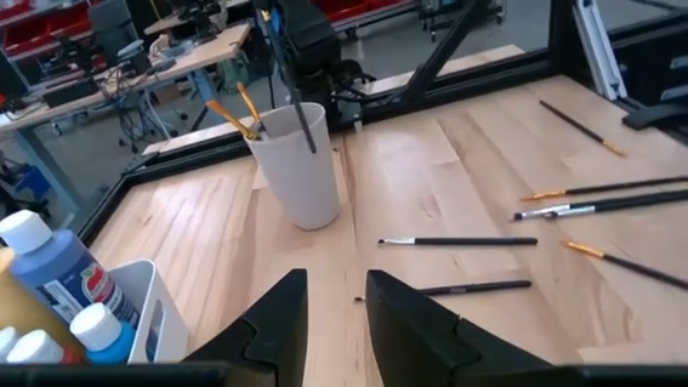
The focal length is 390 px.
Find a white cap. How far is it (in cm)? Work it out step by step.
Location: (23, 229)
Opposite edges: (9, 216), (39, 246)
Size in the image = sqrt((39 - 9)^2 + (246 - 216)^2) = 42 px
True size: about 3.0 cm
Depth = focal length * true size / size in the image = 390 * 3.0 / 42 = 27.9 cm
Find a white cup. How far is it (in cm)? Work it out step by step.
Location: (297, 170)
Opposite edges: (282, 107), (304, 228)
Size in the image = sqrt((304 - 282)^2 + (228 - 107)^2) = 123 px
True size: about 13.1 cm
Depth = focal length * true size / size in the image = 390 * 13.1 / 123 = 41.5 cm
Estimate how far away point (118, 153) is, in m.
3.486
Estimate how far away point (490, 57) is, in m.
0.679
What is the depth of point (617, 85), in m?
0.481
